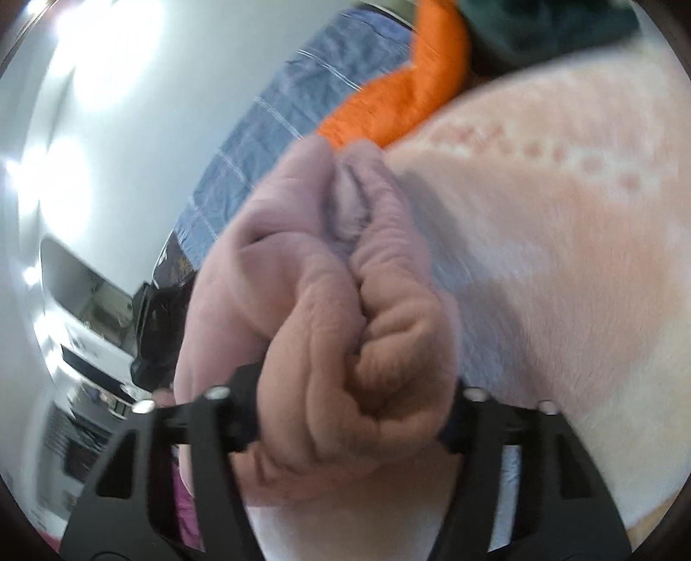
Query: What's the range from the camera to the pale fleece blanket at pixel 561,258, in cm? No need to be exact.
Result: Close to 9cm.
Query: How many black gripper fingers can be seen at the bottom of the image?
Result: Two fingers
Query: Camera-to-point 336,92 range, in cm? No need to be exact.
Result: Roughly 90cm.
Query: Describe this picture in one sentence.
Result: A tilted wrist-camera view shows a black gripper at a bundle of soft pink fabric, with a pale fuzzy blanket, an orange item and a blue denim-like cloth behind it.
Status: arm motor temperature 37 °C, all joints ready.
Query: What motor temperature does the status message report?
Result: 37 °C
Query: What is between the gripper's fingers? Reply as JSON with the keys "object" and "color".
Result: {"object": "bunched soft cloth", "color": "pink"}
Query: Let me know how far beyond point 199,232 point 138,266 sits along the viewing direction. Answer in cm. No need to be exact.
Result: I'd say 27cm.
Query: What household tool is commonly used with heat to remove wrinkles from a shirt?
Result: An iron
